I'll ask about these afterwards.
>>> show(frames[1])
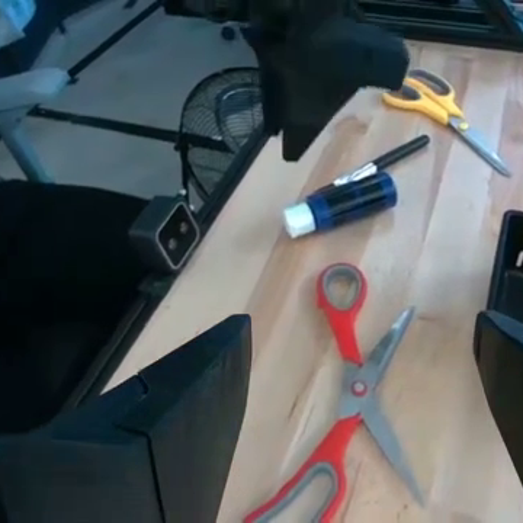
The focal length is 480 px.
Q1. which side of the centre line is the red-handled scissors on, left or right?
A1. right

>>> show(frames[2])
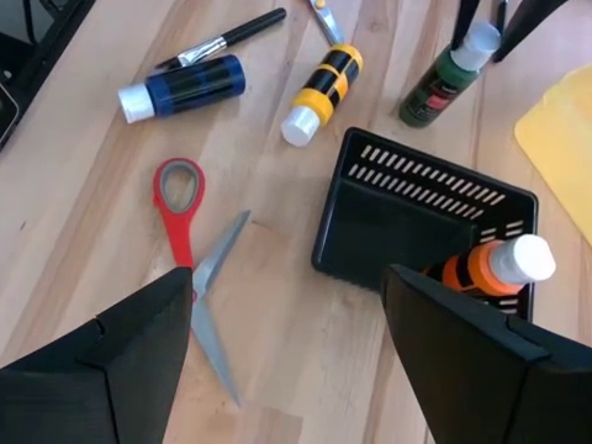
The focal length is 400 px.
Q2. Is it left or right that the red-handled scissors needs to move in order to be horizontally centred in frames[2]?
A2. right

